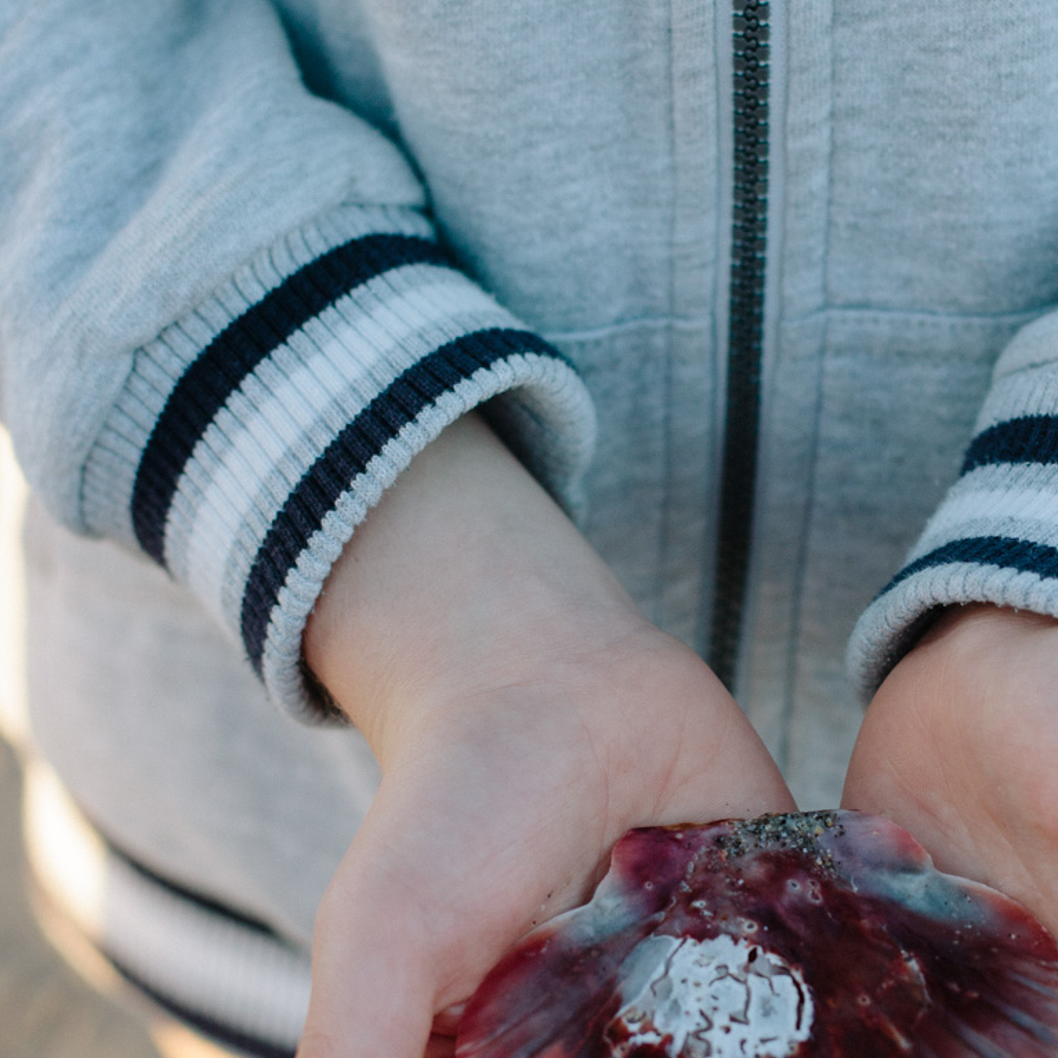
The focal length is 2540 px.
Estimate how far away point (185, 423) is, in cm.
36.5
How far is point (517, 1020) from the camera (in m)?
0.351
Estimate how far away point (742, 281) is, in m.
0.389
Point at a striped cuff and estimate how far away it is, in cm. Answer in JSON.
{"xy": [315, 421], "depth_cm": 36.1}
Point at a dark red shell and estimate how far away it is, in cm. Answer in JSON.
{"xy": [757, 1025], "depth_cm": 37.0}
